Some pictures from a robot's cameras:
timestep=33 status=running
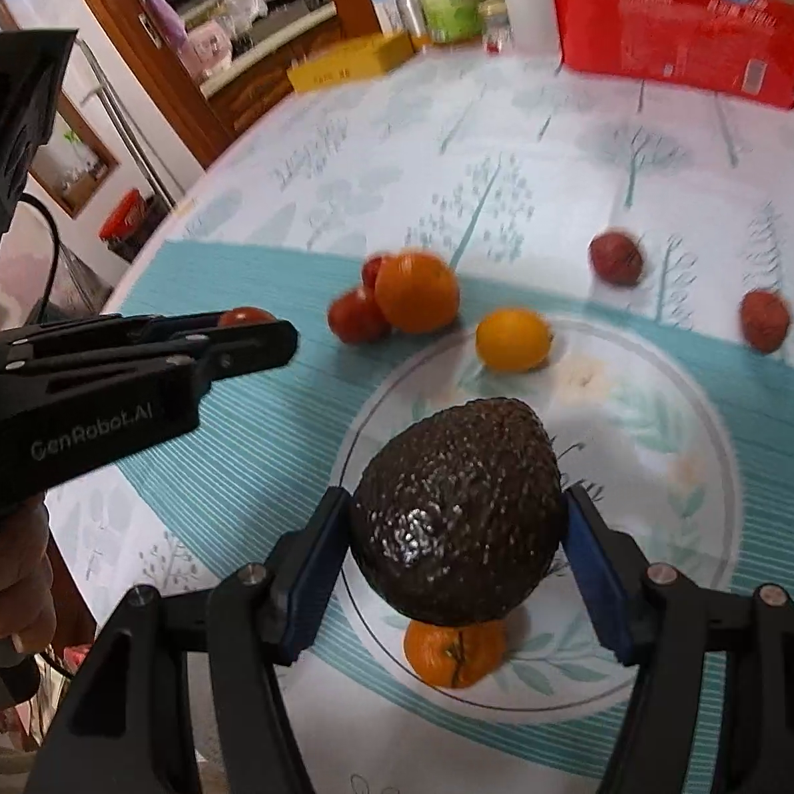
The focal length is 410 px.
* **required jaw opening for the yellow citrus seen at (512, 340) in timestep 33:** 4 centimeters
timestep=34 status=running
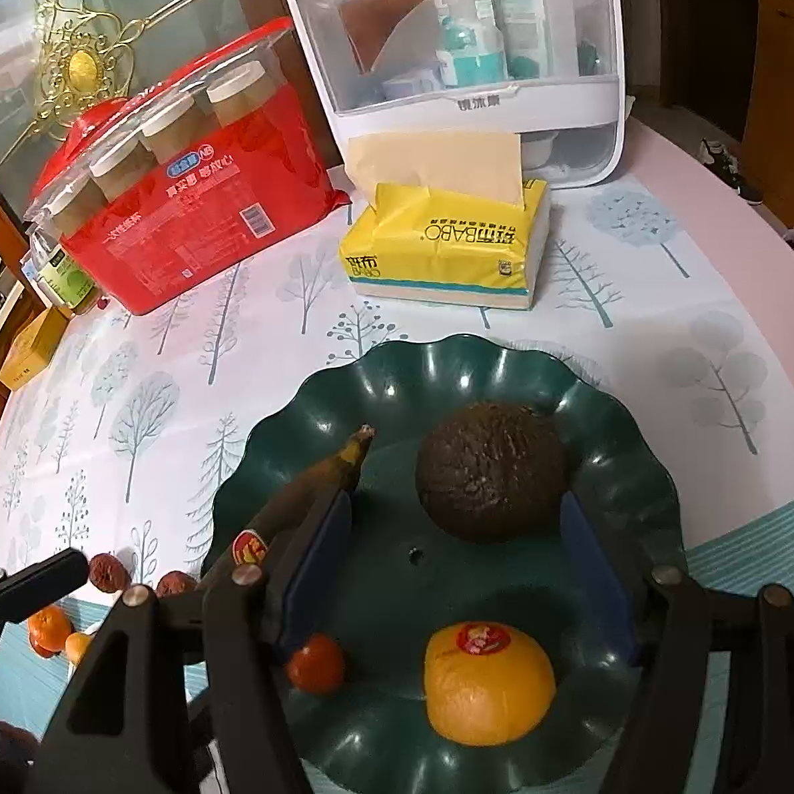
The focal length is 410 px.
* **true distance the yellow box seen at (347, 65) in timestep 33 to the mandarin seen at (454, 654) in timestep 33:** 65 centimeters
